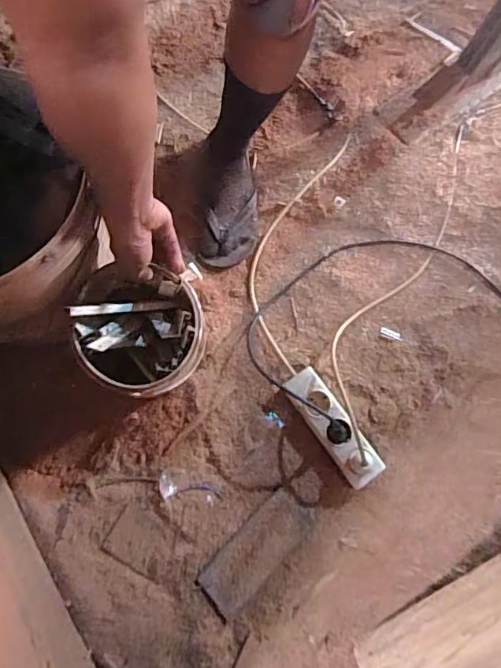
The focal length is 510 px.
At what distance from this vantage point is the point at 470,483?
0.882m

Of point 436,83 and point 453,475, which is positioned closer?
point 453,475

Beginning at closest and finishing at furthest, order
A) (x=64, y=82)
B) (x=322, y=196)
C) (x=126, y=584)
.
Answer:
(x=64, y=82) → (x=126, y=584) → (x=322, y=196)

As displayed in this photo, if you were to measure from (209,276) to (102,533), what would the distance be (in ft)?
1.427

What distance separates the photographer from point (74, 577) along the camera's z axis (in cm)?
74.9

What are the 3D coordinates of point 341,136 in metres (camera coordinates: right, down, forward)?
(0.181, -0.402, 0.990)

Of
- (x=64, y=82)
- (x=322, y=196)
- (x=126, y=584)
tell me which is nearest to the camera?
(x=64, y=82)

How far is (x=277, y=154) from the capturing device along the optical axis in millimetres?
976

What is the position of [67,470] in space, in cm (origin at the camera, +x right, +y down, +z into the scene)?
(-28.5, 20.1, 80.7)

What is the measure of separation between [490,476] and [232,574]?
429 mm

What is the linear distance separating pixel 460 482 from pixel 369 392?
186mm

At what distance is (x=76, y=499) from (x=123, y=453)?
91 millimetres

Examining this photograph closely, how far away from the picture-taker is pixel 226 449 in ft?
2.799

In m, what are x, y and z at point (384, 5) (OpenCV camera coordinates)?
(0.303, -0.745, 1.068)

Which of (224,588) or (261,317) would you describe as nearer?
(224,588)

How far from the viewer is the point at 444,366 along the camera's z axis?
907mm

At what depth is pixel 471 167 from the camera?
0.994m

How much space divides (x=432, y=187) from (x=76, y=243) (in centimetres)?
70.5

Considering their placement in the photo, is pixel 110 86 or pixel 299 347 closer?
pixel 110 86

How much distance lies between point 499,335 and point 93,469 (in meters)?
0.708

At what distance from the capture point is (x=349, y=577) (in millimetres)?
837

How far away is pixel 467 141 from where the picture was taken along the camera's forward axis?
3.302ft

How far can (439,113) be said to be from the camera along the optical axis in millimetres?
998
